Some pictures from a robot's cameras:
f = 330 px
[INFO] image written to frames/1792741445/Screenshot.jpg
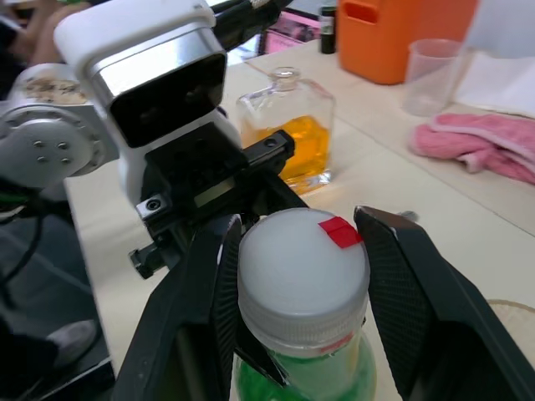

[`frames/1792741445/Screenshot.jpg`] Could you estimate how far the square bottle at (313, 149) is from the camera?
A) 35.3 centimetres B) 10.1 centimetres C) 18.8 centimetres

A) 35.3 centimetres

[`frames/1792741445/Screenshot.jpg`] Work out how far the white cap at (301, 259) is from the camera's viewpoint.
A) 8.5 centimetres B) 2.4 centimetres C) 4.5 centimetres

A) 8.5 centimetres

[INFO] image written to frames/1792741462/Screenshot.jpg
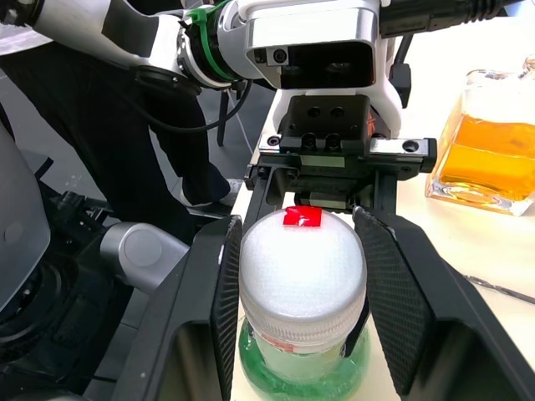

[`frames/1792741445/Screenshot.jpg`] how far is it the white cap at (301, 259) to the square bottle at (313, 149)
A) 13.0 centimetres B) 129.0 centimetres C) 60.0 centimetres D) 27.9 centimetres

D) 27.9 centimetres

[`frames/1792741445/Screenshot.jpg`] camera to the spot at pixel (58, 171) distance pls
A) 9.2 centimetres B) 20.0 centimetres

B) 20.0 centimetres

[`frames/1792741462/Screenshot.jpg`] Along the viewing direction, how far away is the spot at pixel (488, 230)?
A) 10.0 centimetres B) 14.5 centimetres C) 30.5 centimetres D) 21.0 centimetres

C) 30.5 centimetres

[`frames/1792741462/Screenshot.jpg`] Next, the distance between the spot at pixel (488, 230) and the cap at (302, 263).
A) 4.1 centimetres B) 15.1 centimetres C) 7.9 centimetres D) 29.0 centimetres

D) 29.0 centimetres

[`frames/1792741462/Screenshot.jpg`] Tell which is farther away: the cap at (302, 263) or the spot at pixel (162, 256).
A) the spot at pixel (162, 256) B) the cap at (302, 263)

A) the spot at pixel (162, 256)

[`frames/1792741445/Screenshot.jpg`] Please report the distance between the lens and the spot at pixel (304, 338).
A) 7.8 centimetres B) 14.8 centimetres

A) 7.8 centimetres

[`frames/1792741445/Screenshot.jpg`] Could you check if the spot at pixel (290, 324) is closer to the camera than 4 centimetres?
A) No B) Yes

A) No

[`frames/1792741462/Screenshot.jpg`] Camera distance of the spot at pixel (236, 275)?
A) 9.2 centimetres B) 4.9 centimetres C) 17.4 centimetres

A) 9.2 centimetres

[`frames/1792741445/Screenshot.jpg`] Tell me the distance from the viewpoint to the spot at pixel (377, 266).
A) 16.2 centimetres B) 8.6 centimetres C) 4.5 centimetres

B) 8.6 centimetres

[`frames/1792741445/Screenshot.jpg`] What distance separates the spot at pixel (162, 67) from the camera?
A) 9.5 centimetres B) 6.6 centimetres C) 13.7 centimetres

A) 9.5 centimetres

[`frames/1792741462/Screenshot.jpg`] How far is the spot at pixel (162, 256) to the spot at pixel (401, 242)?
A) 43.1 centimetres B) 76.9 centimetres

A) 43.1 centimetres

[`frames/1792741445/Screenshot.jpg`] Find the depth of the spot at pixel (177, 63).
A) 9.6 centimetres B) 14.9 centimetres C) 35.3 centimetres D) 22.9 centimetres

A) 9.6 centimetres

